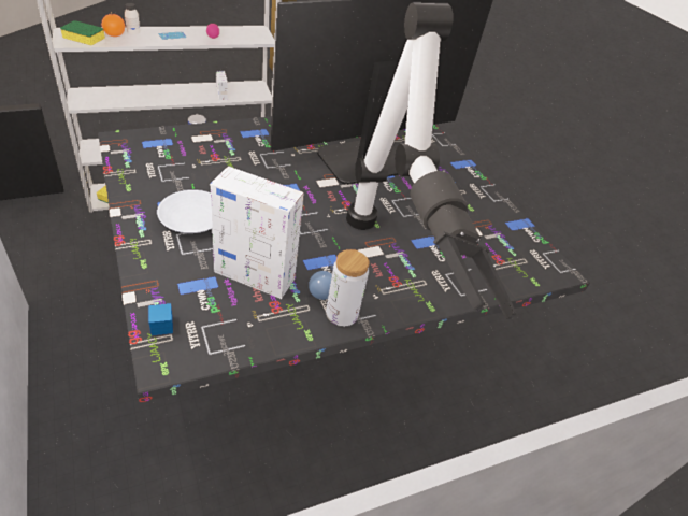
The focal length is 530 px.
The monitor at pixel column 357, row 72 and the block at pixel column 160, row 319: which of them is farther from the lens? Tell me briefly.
The monitor lies farther out.
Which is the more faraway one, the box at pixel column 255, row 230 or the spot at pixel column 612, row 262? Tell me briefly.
Probably the spot at pixel column 612, row 262.
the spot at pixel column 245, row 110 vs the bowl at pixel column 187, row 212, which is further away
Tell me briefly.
I think the spot at pixel column 245, row 110.
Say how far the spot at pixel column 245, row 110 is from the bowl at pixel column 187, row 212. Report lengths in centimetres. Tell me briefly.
The distance is about 171.6 centimeters.
